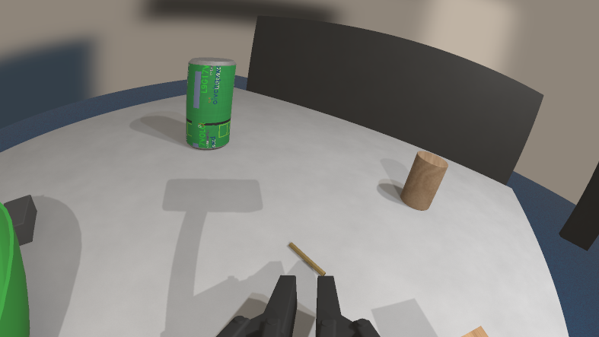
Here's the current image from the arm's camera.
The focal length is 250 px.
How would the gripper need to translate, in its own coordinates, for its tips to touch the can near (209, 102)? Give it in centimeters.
left 13.3, up 15.4, forward 15.8
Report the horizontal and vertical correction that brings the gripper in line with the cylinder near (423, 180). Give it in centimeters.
right 13.0, up 5.6
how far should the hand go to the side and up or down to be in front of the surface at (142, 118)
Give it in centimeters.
left 32.7, up 16.2
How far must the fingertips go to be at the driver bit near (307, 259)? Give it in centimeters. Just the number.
4.7
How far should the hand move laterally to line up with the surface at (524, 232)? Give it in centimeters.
right 33.3
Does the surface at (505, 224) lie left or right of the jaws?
right
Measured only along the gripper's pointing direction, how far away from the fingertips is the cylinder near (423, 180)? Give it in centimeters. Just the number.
14.4
